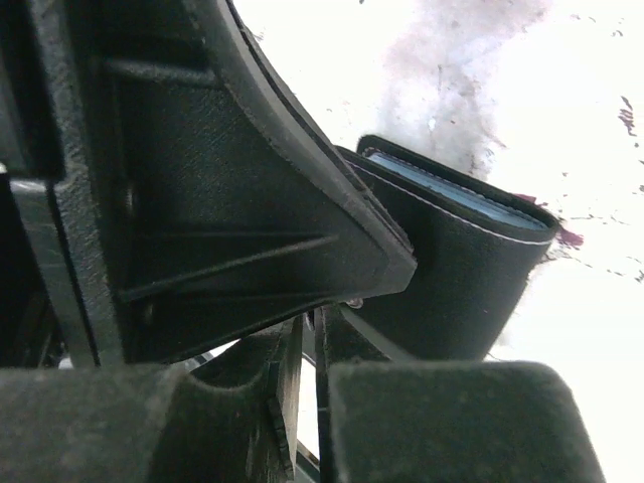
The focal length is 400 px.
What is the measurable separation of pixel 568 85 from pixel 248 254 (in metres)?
0.10

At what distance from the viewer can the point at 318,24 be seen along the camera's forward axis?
0.14m

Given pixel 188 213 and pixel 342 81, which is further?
pixel 342 81

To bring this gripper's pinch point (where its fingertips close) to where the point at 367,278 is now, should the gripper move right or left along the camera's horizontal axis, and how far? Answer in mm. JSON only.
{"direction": "right", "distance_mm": 17}

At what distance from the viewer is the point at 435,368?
33mm

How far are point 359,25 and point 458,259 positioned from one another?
8.6 centimetres

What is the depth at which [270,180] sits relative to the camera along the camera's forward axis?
3.02 inches

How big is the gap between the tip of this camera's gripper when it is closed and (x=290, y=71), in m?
0.09

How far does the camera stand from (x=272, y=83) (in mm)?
74

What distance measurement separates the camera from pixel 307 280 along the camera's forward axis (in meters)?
0.10

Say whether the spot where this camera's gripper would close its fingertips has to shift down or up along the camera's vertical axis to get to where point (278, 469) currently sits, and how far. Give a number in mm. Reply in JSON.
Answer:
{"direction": "down", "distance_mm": 37}

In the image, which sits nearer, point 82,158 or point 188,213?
point 82,158

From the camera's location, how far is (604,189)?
0.354 feet

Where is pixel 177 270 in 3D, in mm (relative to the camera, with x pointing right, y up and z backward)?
(-29, -5, -76)

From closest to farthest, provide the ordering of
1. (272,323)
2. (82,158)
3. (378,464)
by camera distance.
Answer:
1. (378,464)
2. (82,158)
3. (272,323)

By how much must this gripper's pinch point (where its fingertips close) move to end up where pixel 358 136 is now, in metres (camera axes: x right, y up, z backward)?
(0.019, 0.061, -0.002)

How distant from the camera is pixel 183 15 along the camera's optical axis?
0.167 feet

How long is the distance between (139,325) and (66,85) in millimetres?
53

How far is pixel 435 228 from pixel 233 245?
6.2 centimetres

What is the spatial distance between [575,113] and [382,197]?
57mm

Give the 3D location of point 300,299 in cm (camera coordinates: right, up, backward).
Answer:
(-0.6, -1.4, -10.3)

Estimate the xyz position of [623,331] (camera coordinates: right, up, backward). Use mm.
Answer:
(90, -26, -117)

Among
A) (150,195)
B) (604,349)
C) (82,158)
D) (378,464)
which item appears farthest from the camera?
(604,349)

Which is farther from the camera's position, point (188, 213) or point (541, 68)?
point (541, 68)

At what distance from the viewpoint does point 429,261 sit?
12.3 centimetres

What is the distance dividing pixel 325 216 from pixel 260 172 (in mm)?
19

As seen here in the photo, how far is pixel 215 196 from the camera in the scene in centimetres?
7.6
